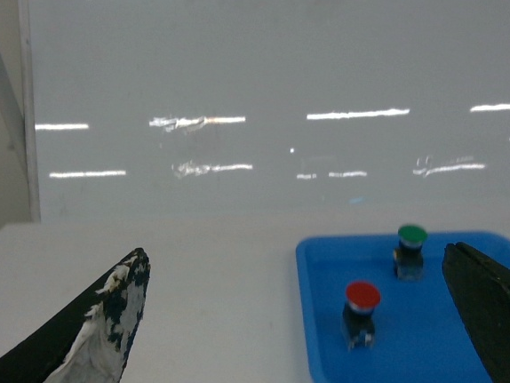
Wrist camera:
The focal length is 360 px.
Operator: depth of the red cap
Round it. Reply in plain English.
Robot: It's 15 in away.
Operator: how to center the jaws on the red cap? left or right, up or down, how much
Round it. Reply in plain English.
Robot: Just 4 in to the right and 10 in down.
